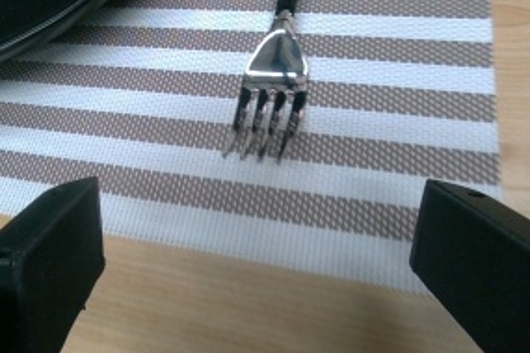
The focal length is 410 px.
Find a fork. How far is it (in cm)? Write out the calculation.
Location: (274, 91)
Edge pixels: (252, 55), (308, 70)
Apparent span = sqrt((308 - 252)^2 + (70 - 55)^2) = 58 px
Real span: about 2.2 cm
Distance from the camera = focal length * real span / apparent span = 410 * 2.2 / 58 = 15.6 cm
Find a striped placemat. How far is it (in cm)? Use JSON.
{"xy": [106, 106], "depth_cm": 16.4}
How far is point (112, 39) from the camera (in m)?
0.179
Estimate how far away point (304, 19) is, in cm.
16.4
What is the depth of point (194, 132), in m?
0.151
